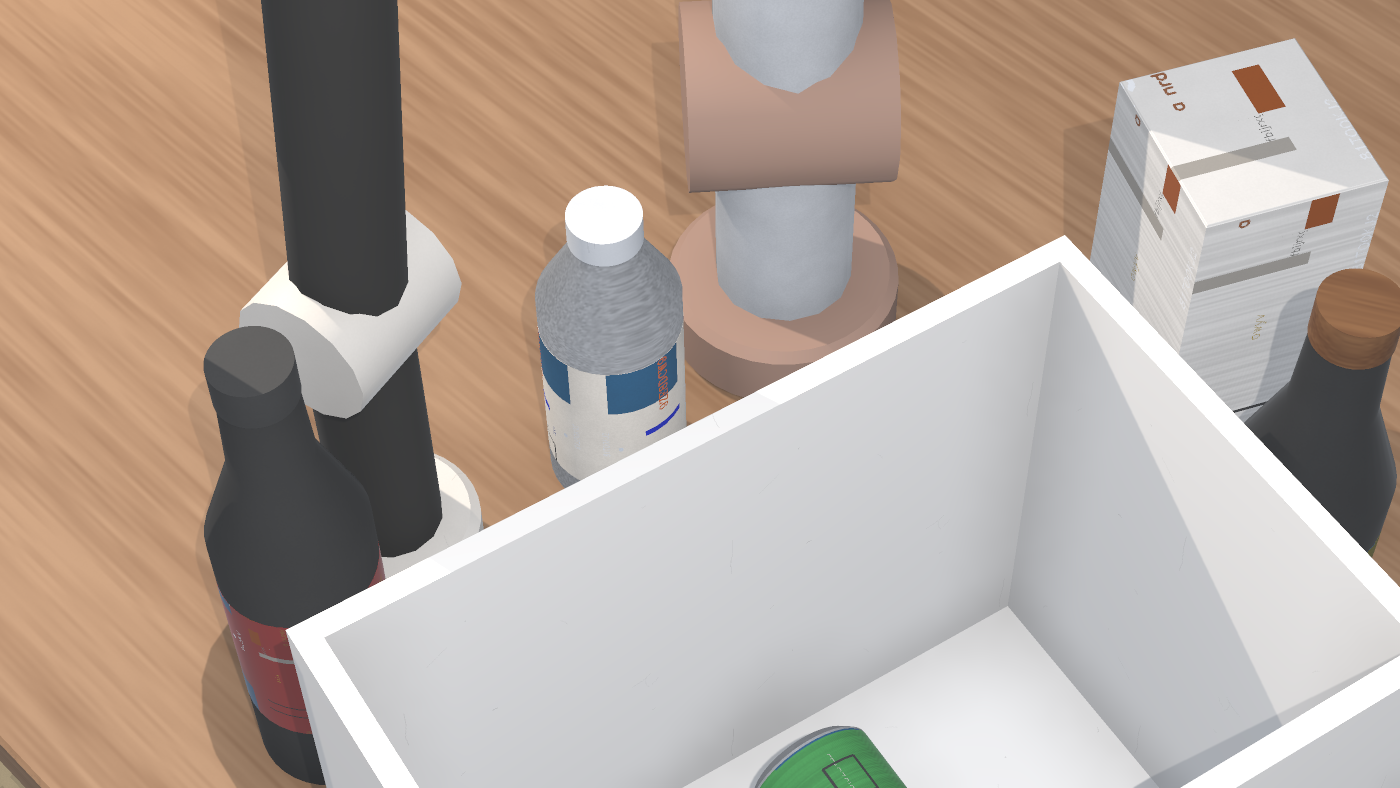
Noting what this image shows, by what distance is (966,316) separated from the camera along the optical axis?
0.875 metres

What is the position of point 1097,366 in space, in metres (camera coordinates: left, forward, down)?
(-0.138, 0.894, -0.010)

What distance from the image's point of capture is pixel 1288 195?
3.018 feet

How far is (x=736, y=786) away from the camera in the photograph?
1.007m

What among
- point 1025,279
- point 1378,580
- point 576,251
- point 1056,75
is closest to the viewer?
point 1378,580

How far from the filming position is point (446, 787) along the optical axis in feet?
2.963

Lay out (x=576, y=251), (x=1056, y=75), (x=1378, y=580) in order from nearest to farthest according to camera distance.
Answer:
1. (x=1378, y=580)
2. (x=576, y=251)
3. (x=1056, y=75)

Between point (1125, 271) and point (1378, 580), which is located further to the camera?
point (1125, 271)

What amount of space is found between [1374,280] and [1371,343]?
2.5cm

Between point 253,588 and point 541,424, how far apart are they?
239 millimetres

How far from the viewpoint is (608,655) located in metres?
0.902

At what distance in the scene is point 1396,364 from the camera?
1.134 metres

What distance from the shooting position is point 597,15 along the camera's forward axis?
127.3cm

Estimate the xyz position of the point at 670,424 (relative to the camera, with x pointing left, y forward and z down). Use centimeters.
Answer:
(1.2, 106.4, 1.3)

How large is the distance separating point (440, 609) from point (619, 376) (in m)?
0.219

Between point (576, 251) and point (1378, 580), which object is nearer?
point (1378, 580)

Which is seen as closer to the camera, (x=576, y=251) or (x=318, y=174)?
(x=318, y=174)

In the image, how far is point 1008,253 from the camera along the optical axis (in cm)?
117.6

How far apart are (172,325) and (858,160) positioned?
1.100ft

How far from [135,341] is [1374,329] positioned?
56.2cm

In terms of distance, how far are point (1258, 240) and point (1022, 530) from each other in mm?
156

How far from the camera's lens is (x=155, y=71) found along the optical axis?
1.254 m

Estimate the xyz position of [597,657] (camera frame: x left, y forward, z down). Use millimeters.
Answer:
(36, 898, 92)
